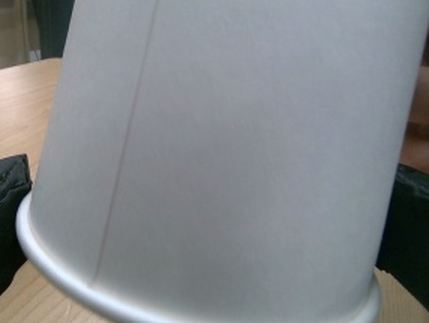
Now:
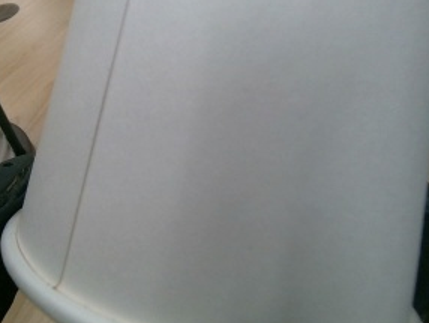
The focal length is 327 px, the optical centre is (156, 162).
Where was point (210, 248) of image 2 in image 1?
out of view
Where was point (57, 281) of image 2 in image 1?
moved
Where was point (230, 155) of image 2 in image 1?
out of view
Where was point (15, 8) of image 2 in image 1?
out of view
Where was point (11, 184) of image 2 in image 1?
on the gripper
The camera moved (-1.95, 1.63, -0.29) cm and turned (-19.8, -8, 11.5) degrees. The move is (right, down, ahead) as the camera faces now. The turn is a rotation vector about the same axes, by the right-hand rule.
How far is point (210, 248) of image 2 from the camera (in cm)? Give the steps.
Match in image 1: out of view, so can't triangulate
Estimated depth: about 4.9 cm
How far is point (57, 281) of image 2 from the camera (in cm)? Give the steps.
Match in image 1: it moved, so can't triangulate
Estimated depth: about 5.8 cm
